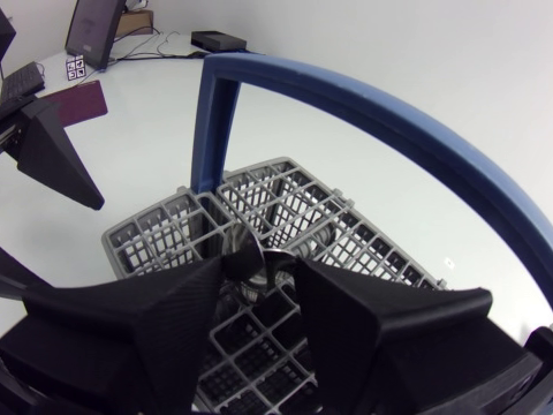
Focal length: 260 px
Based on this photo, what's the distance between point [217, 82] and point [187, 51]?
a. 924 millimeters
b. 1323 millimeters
a.

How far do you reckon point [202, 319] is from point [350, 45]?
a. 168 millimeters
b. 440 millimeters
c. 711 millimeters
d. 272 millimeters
c.

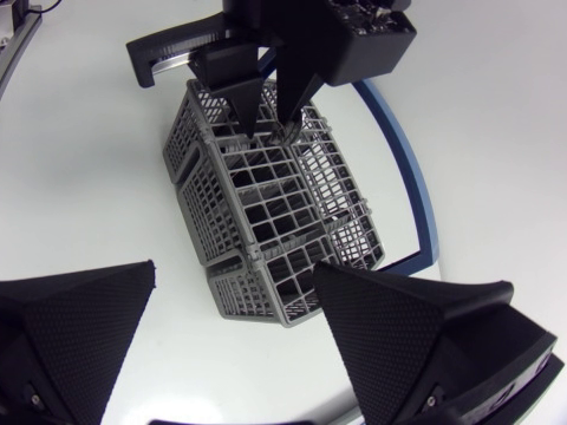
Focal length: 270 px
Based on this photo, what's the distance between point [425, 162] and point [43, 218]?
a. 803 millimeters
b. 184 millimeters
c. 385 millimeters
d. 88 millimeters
a.

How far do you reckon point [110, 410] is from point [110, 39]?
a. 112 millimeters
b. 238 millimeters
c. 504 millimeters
c.

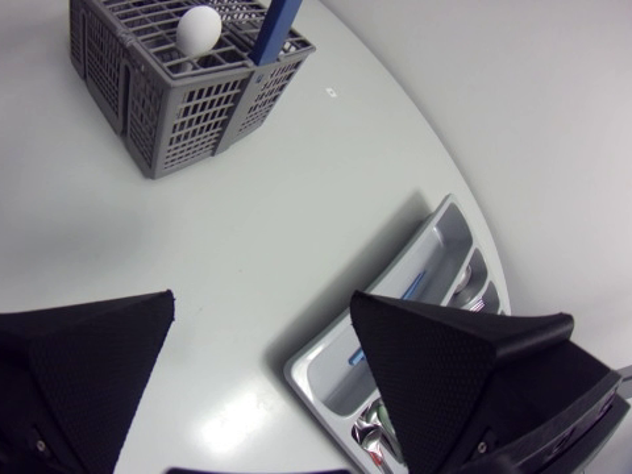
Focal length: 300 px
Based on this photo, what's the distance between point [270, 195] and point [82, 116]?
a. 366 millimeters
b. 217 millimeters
b.

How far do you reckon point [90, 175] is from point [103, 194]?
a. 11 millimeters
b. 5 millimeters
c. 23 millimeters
c.

